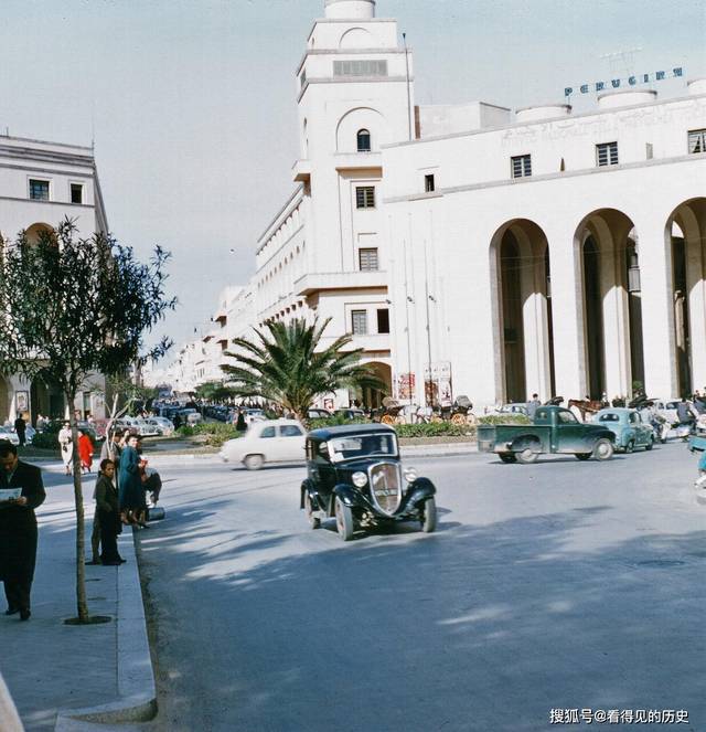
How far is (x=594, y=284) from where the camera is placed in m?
62.8

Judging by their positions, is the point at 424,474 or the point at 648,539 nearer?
the point at 648,539

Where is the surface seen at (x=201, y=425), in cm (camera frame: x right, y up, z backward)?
(-676, -266, -4819)

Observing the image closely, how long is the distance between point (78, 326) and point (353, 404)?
4862cm

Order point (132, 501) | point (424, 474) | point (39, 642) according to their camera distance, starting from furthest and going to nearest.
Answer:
point (424, 474) > point (132, 501) > point (39, 642)

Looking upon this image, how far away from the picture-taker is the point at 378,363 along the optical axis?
219 ft

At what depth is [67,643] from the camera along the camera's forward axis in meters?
8.75

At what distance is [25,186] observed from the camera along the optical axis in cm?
6216

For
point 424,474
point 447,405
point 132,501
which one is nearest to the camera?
point 132,501

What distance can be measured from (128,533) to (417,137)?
58513 mm

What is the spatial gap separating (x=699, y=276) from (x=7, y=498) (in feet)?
169

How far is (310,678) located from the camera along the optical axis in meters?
7.63

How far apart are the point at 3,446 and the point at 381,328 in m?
57.6

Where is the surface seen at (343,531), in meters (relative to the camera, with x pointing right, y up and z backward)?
(-0.13, -2.33, -15.23)

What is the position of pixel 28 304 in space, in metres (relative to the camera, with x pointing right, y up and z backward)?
(-3.08, 0.59, -10.26)

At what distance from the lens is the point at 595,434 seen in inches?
1165

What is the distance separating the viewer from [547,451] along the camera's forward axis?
1157 inches

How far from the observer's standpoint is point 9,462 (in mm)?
9969

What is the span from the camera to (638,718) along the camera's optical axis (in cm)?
617

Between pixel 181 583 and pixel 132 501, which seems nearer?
pixel 181 583

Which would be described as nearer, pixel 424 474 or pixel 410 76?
pixel 424 474

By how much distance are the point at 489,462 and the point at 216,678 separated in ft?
78.3

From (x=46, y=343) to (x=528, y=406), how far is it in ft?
121
